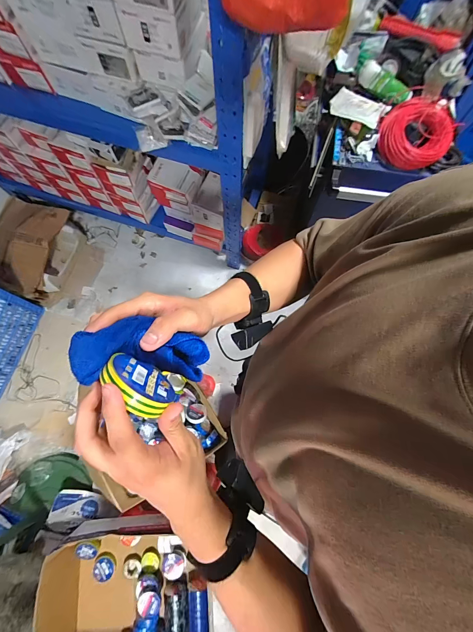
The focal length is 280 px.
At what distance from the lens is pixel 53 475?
1.425 m

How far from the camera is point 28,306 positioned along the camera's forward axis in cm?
159.4

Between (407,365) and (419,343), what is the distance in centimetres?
1.8

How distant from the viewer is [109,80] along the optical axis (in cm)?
89.7

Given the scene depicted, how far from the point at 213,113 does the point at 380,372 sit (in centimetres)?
96.5

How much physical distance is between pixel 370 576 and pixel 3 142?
197.1 centimetres

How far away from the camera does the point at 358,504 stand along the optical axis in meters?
0.195

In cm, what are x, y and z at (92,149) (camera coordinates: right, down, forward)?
(-59.1, -67.9, 114.2)

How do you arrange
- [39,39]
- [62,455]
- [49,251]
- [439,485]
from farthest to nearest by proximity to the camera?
[49,251] → [62,455] → [39,39] → [439,485]

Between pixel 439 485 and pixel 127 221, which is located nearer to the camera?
pixel 439 485

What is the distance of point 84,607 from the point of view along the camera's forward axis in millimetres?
934

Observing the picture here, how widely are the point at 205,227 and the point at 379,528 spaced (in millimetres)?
1376

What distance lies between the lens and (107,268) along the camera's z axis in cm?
180.7

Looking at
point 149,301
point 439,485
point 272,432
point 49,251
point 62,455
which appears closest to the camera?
point 439,485

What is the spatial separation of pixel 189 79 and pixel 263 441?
3.392ft

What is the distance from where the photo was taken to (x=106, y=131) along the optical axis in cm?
101.3

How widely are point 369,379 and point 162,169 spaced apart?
125.3 cm

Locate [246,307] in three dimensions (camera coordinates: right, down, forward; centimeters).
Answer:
(1.5, -1.3, 39.8)

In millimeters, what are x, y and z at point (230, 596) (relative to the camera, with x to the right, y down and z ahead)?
(-6, 279, 278)

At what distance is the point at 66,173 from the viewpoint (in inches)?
55.26

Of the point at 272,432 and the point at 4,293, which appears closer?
the point at 272,432

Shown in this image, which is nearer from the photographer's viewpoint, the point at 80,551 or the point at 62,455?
the point at 80,551

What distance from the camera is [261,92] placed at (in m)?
0.743
